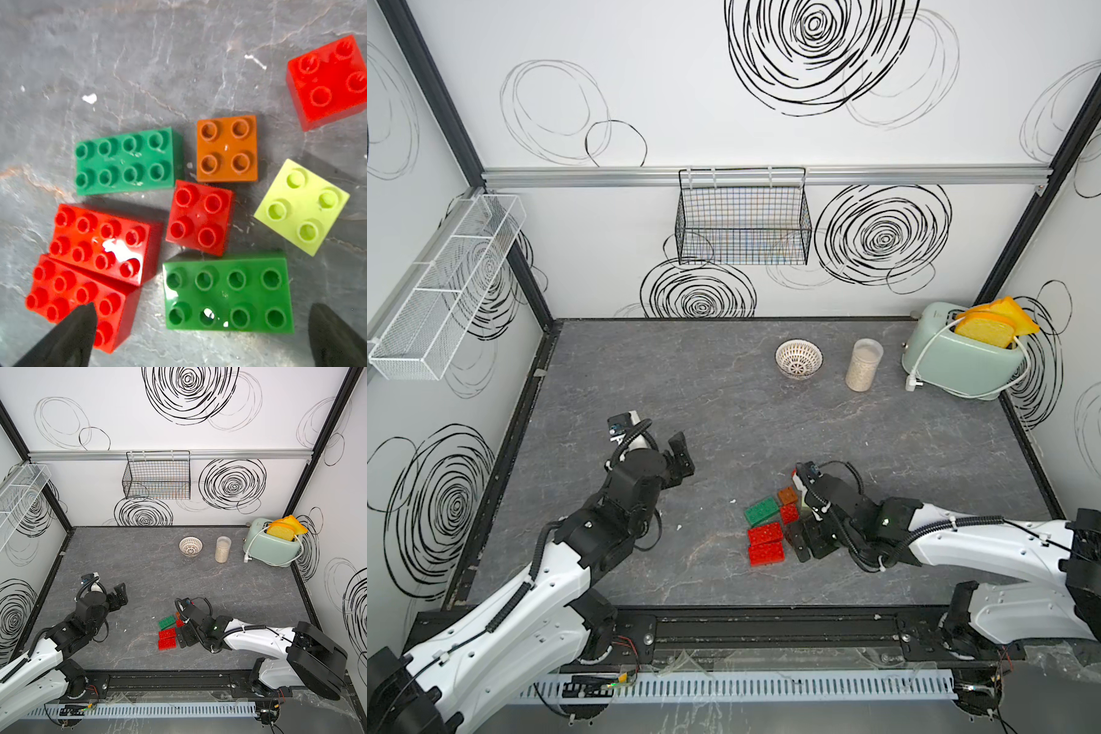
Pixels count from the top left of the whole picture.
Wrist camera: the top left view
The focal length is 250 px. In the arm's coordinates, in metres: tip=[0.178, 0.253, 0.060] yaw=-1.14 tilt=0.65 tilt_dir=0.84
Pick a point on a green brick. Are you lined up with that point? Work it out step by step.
Green brick: pixel (228, 292)
Going straight down, the gripper lands at: (223, 292)
Offset right in the image ≈ 0.002 m
Offset up in the image ≈ 0.000 m
Image right, in the arm's axes = (cos(yaw), sin(yaw)) = (cos(-1.14), sin(-1.14)) = (0.418, -0.909)
Image up, in the arm's axes = (-sin(yaw), cos(yaw)) = (0.909, 0.418)
Move = offset right × image right + offset up × image up = 0.002 × (0.418, -0.909) + 0.000 × (0.909, 0.418) = (0.001, -0.002) m
New position = tip + move = (0.178, 0.253) + (0.001, -0.002) = (0.179, 0.251) m
Distance to move = √(0.001² + (-0.002)²) = 0.002 m
Lined up (within 0.02 m)? 0.002 < 0.02, so yes
